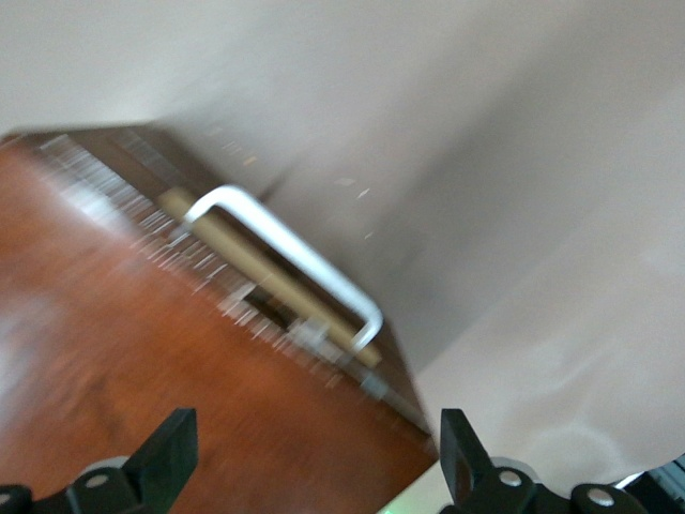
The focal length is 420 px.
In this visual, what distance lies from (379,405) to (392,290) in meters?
0.214

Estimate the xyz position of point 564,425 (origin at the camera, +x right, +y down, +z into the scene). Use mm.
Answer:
(310, 232, 583)

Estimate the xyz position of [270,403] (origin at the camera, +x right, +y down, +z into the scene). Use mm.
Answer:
(-51, 95, 279)

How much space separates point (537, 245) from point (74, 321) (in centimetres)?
46.4

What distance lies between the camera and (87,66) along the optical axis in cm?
38.5

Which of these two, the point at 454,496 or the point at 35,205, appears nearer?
the point at 454,496

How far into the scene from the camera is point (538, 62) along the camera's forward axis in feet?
1.390

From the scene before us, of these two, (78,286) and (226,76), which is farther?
(226,76)

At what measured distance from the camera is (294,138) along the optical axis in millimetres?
427

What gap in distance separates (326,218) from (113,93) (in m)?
0.240

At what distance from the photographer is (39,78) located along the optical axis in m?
0.384

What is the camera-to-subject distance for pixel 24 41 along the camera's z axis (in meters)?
0.373

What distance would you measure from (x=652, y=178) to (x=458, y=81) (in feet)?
0.850

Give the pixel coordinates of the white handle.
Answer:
(288, 253)

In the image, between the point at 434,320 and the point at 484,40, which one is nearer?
the point at 484,40

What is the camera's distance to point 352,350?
299 millimetres

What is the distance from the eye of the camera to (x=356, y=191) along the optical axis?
0.451 metres

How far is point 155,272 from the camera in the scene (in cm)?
24.0
